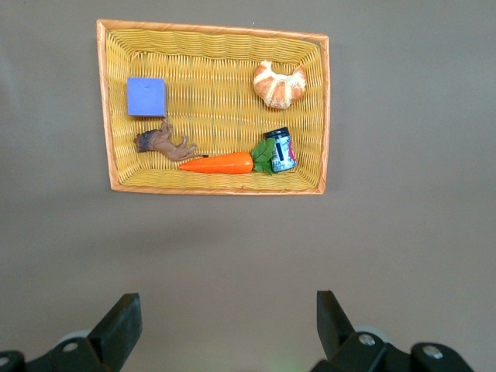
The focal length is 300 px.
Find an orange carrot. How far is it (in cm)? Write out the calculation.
Position in the image: (236, 163)
Edge pixels: (184, 163), (253, 163)
Apparent size = 253 - 184 = 69 px
Real size ~ 13.4 cm
Depth = focal length * real size / apparent size = 300 * 13.4 / 69 = 58.3 cm
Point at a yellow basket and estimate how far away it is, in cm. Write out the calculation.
Position in the image: (207, 63)
Edge pixels: (102, 106), (329, 109)
Apparent size = sqrt((329 - 102)**2 + (109 - 106)**2) = 227 px
Real size ~ 39.6 cm
Depth = focal length * real size / apparent size = 300 * 39.6 / 227 = 52.3 cm
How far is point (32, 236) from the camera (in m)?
0.588
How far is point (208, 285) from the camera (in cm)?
63.8
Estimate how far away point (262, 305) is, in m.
0.657
